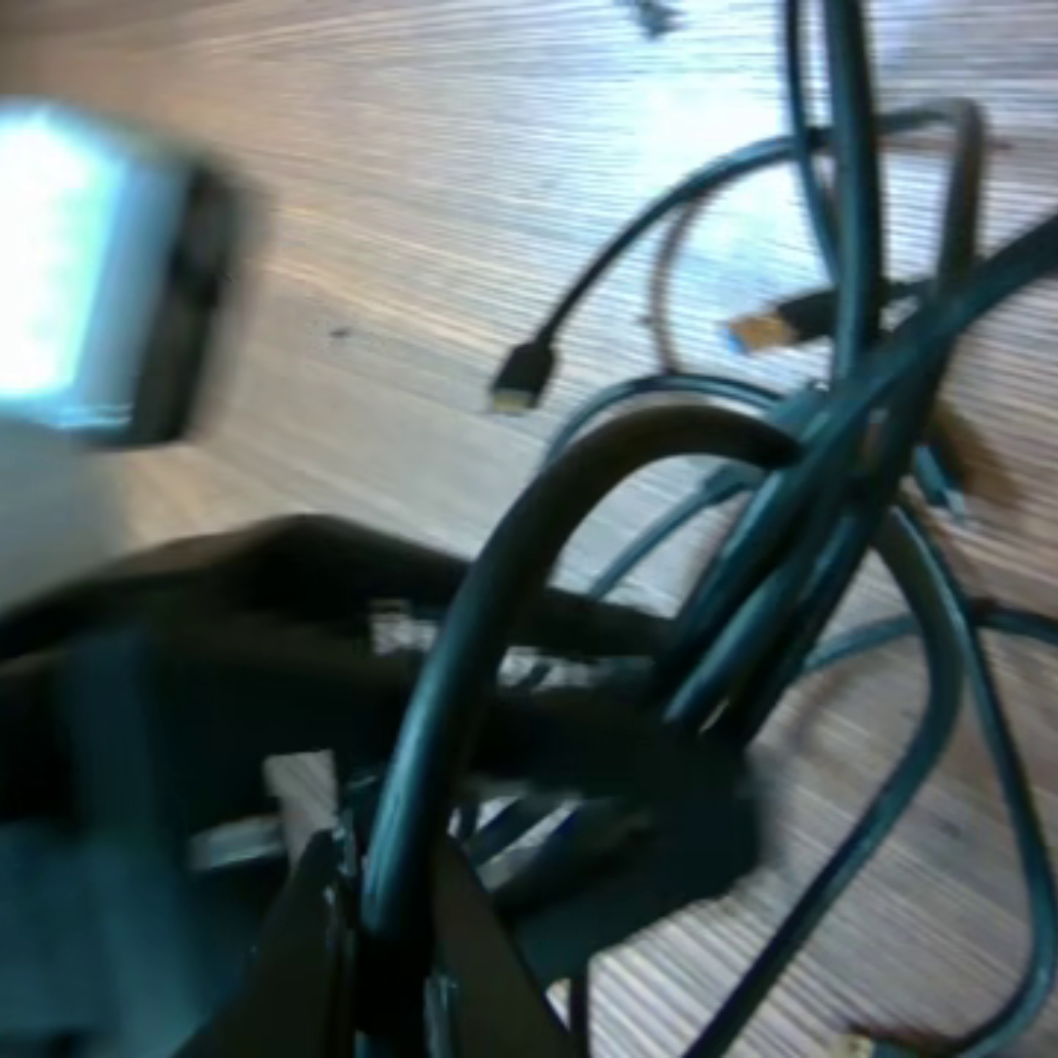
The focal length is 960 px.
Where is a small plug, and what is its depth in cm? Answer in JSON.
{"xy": [521, 383], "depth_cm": 34.1}
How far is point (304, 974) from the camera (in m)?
0.07
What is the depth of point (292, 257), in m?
0.44
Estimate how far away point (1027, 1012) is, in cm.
23.2
